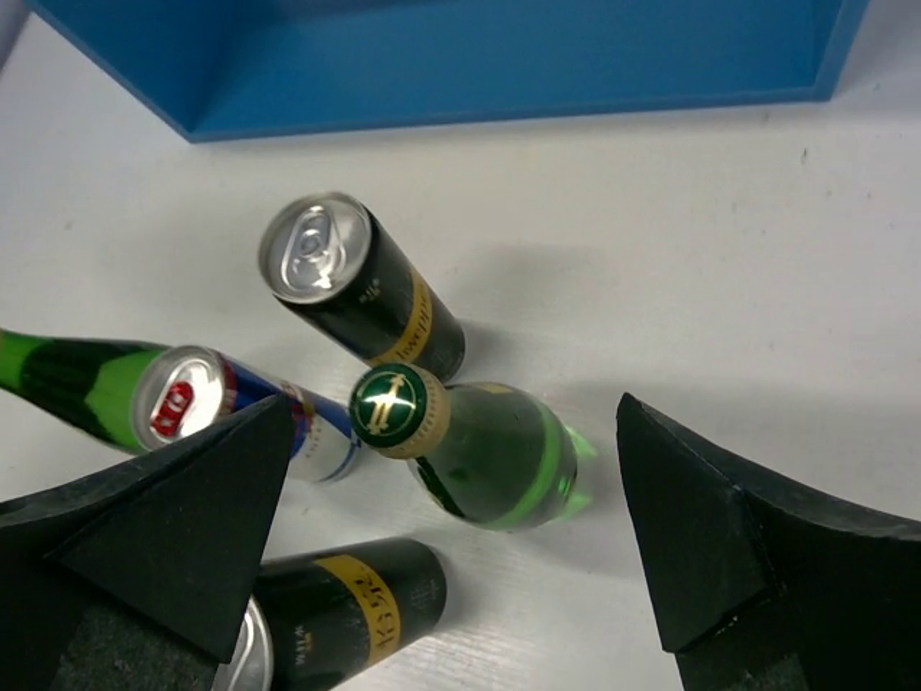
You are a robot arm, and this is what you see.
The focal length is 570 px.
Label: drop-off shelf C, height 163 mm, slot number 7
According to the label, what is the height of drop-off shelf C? 163 mm
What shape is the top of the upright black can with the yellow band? Round
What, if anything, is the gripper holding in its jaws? The gripper isn't holding anything; its jaws are open.
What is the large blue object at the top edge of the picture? A blue box or bin
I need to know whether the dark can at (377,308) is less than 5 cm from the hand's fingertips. nope
